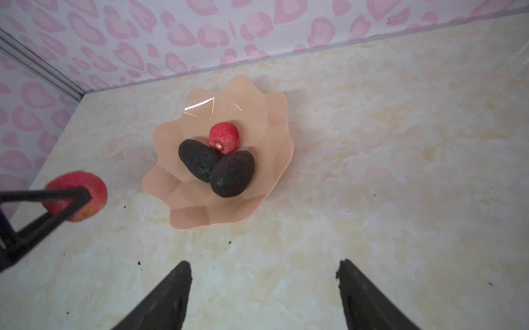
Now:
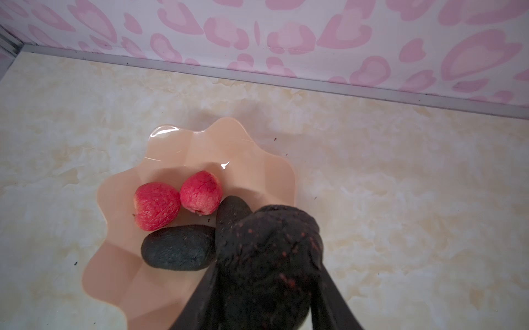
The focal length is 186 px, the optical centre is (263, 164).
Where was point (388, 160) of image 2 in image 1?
[343, 83]
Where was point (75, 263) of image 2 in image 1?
[124, 207]
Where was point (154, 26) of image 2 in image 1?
[166, 47]
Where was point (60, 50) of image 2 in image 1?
[108, 87]
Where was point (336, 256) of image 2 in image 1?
[310, 155]
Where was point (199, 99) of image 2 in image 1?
[201, 87]
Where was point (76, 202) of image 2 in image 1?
[123, 170]
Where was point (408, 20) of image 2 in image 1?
out of view
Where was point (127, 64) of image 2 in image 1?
[151, 82]
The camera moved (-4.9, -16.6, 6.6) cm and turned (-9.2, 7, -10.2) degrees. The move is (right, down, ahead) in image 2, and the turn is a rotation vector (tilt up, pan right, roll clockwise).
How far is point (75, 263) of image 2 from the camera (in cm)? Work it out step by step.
Match in image 1: (124, 207)
Lens distortion: small, but non-square pixels can throw off triangulation
Estimated depth ≈ 26.9 cm
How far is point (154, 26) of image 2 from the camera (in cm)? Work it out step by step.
Match in image 1: (166, 47)
Lens distortion: small, but non-square pixels can throw off triangulation
Estimated depth ≈ 32.0 cm
